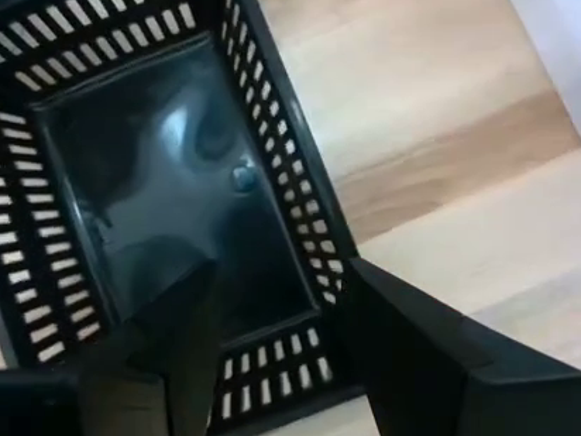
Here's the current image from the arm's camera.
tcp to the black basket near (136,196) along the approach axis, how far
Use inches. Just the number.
3.5
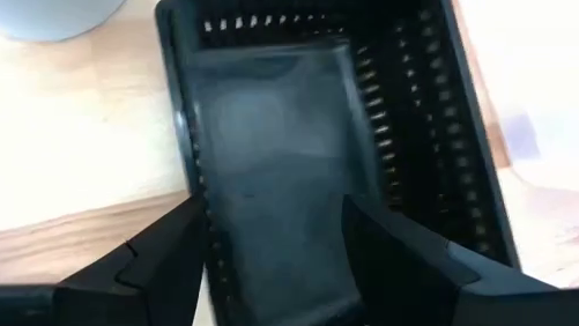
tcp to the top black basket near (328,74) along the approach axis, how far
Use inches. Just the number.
4.4
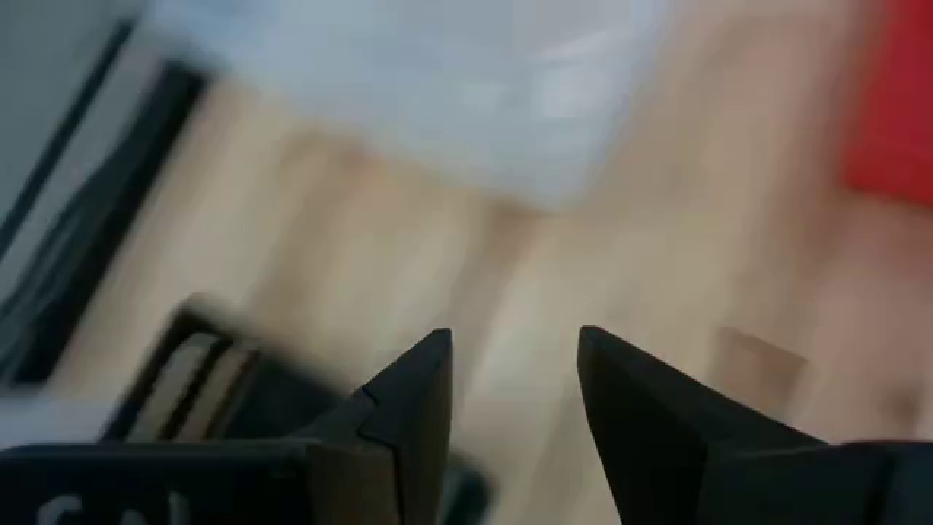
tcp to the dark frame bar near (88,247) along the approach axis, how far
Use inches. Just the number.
7.0
